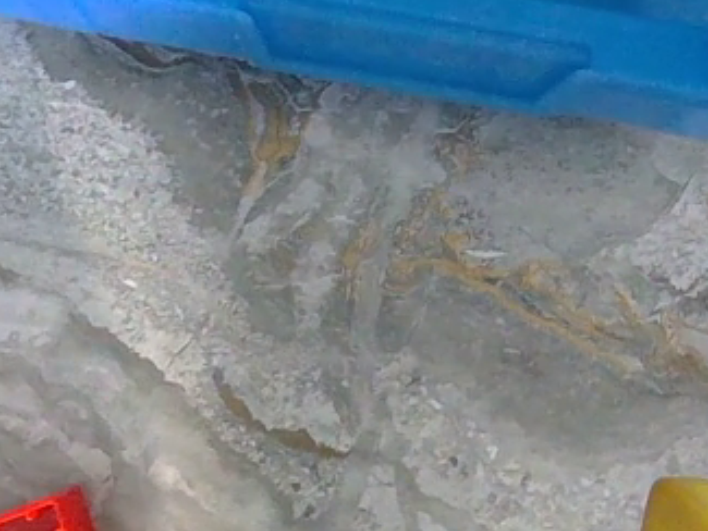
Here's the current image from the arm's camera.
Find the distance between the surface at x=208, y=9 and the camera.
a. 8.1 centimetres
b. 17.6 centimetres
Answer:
b
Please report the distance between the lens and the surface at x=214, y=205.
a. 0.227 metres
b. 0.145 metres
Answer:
a
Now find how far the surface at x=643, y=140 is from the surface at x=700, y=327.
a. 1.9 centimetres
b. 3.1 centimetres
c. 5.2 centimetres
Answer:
c
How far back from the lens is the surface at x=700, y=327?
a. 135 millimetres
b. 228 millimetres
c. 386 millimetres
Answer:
b
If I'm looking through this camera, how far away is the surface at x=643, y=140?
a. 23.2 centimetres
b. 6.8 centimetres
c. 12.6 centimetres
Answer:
a
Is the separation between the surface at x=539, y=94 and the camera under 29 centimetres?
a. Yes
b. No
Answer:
a
